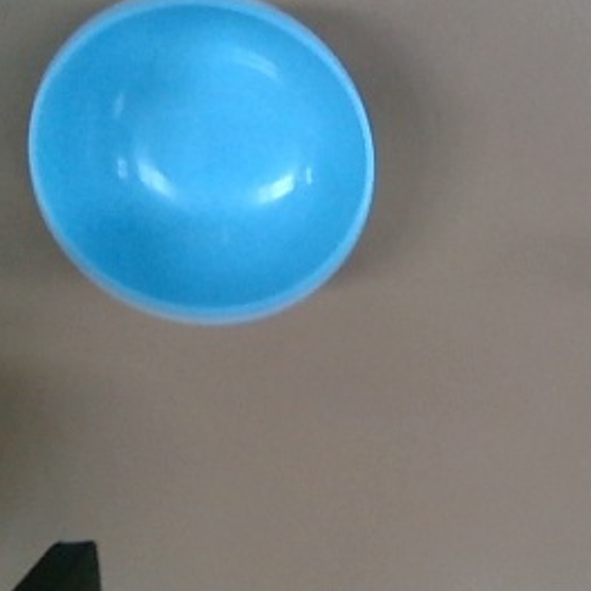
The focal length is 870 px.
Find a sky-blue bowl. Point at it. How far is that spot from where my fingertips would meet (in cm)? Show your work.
Where the fingertips would meet: pixel (362, 554), depth ≈ 16.4 cm
Sky-blue bowl: pixel (202, 148), depth ≈ 38.6 cm
Ahead = object depth − fingertip depth = 38.6 − 16.4 = 22.2 cm
Right of the fingertips ≈ -8.5 cm
Down from the fingertips ≈ -9.7 cm
Total distance = √(ahead² + right² + down²) = √(22.2² + (-8.5)² + (-9.7)²) = 25.7 cm
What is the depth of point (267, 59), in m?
0.367
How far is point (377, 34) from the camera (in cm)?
38.8
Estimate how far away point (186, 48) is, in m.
0.359
